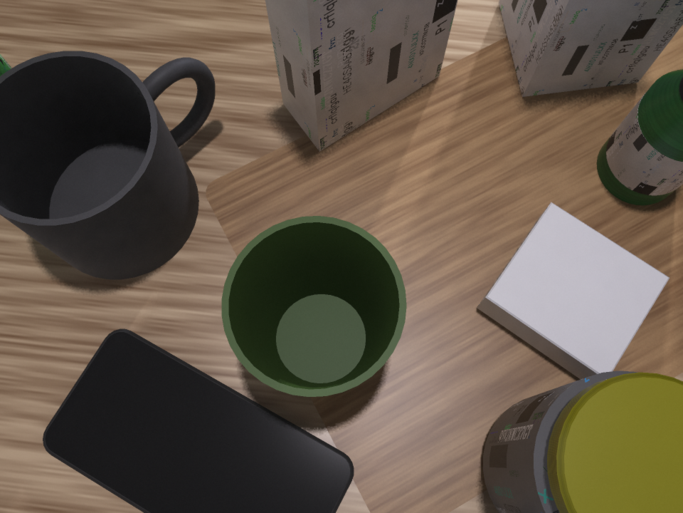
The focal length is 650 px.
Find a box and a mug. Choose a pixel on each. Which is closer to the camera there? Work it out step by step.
Box: pixel (573, 294), depth ≈ 33.6 cm
Mug: pixel (92, 154), depth ≈ 38.5 cm
Comparison: 33.6 < 38.5
Closer to the camera: box
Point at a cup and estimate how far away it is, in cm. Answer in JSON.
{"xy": [314, 306], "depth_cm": 35.7}
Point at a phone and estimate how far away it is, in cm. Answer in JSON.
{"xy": [188, 439], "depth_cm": 33.2}
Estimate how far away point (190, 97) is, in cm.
40.1
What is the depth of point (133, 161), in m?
0.384
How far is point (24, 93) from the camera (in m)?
0.319
